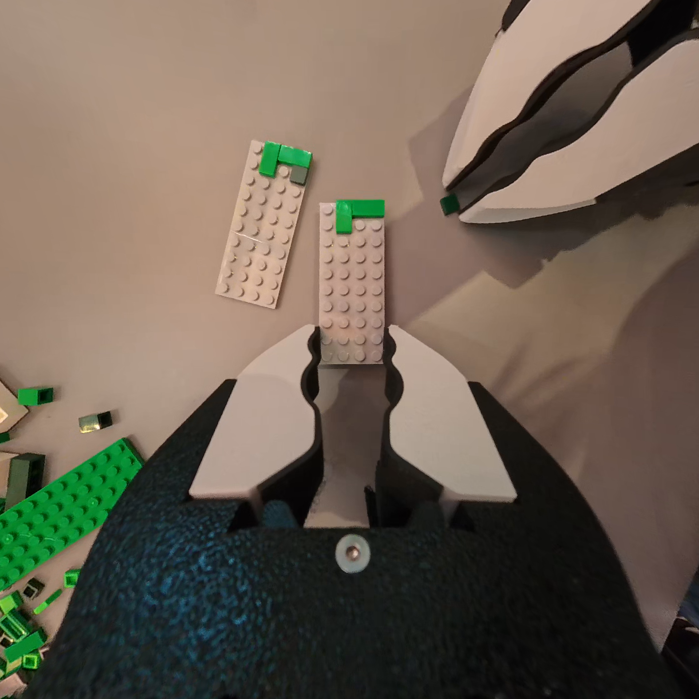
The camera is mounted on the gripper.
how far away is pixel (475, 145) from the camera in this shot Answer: Approximately 12.2 centimetres.
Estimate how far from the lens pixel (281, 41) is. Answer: Approximately 15.0 centimetres.
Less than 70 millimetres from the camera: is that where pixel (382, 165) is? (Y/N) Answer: N.
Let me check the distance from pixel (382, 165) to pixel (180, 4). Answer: Approximately 12.9 centimetres.
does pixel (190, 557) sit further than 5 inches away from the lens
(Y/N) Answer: N.
